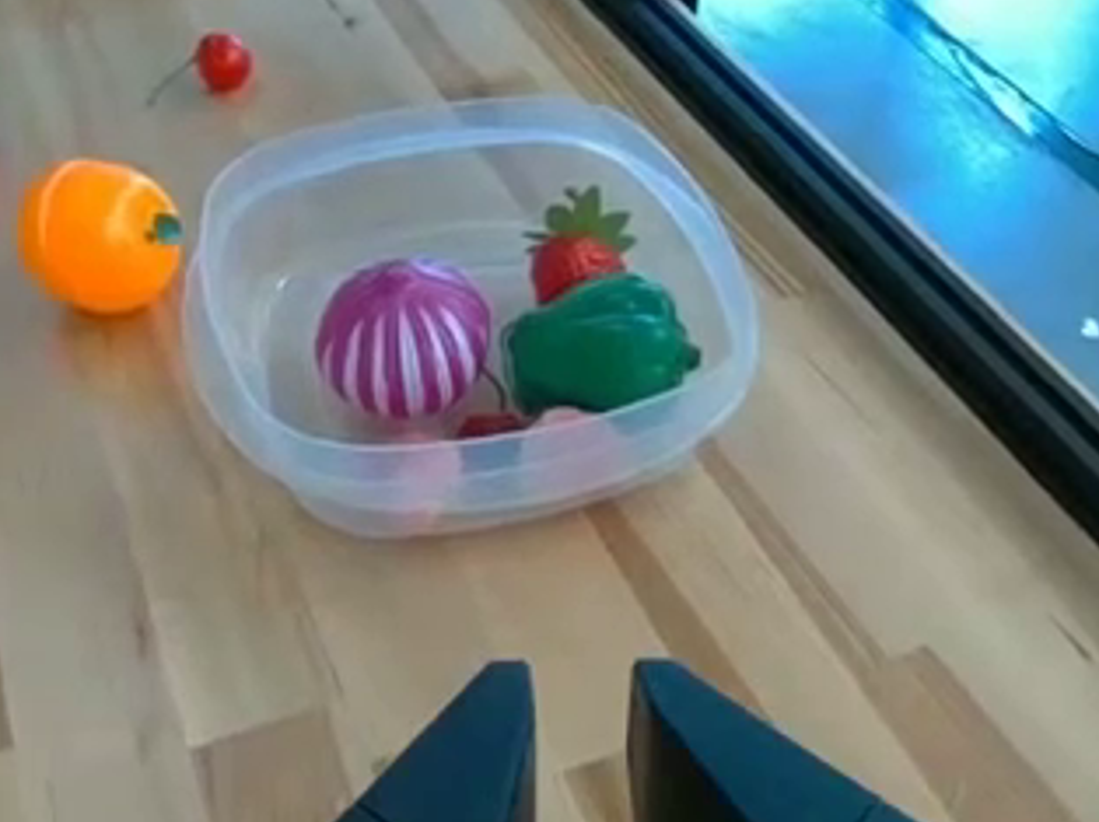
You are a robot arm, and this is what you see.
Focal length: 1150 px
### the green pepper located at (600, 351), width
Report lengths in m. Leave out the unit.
0.053

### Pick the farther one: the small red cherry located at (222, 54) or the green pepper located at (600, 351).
small red cherry

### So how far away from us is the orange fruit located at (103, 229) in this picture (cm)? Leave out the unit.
38.6

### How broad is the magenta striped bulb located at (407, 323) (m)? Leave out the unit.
0.051

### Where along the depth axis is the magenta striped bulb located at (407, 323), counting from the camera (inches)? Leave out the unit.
13.8

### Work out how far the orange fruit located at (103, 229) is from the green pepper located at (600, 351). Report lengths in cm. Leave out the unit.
17.6

